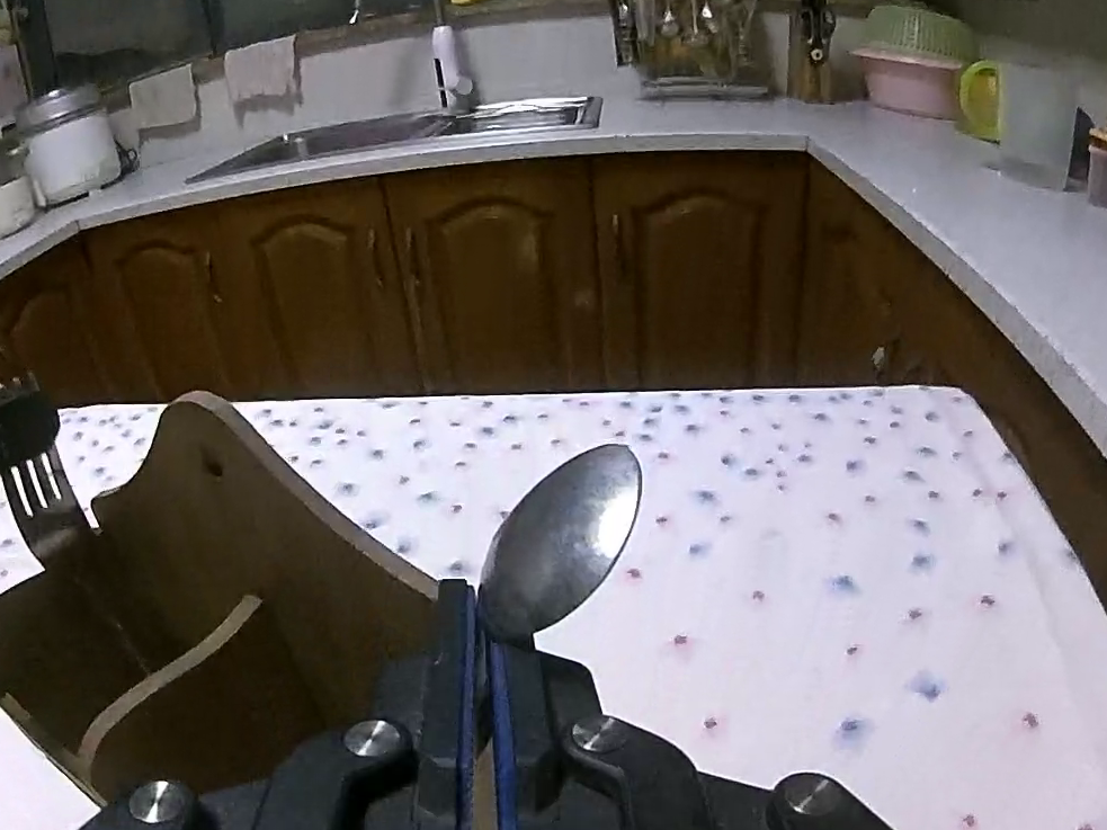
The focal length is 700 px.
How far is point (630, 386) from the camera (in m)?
1.24
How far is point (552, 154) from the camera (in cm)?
104.3
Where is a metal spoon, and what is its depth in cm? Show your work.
Location: (576, 533)
Opposite edges: (485, 625), (637, 458)
Apparent size = sqrt((637 - 485)^2 + (625 - 458)^2) = 226 px
Real size ≈ 3.8 cm
Distance from the camera = focal length * real size / apparent size = 700 * 3.8 / 226 = 11.8 cm
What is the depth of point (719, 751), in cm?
23.3
